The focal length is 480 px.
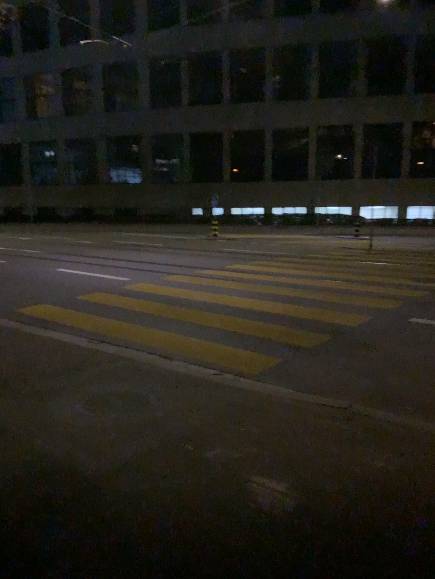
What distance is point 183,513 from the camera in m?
2.40

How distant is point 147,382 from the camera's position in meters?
4.41

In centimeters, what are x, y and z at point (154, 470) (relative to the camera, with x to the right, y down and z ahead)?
(-36, 109, 282)

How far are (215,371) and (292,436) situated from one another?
164cm

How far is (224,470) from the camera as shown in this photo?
2.80 metres

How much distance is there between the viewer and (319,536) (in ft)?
7.21

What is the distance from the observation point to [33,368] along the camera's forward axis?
4684mm

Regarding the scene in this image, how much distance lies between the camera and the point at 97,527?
2.31m

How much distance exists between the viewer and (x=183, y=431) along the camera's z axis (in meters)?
3.32

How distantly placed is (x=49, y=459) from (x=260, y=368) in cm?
234

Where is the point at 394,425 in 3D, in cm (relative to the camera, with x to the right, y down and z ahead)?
(122, 98, 332)

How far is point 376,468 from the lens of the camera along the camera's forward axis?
276 cm

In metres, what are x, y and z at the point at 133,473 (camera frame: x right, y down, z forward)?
(-0.48, 1.10, 2.80)

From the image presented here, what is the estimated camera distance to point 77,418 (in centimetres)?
357

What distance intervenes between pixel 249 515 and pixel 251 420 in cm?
113

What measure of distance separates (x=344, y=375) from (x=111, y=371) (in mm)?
2227
